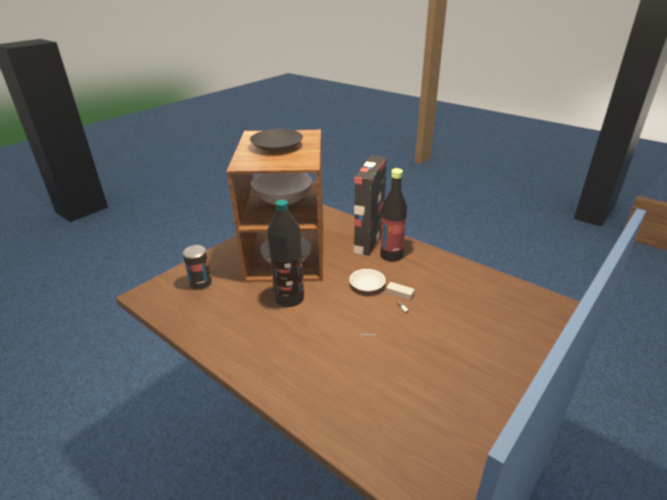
In the real scene, the block @ column 400, row 291 and the bottle @ column 286, row 257 are separated by 0.35 metres, point to point.
The distance of the spot at column 321, row 256 from the bowl @ column 367, row 280 is about 0.16 metres.
Looking through the camera, the bowl @ column 367, row 280 is about 1.42 metres away.
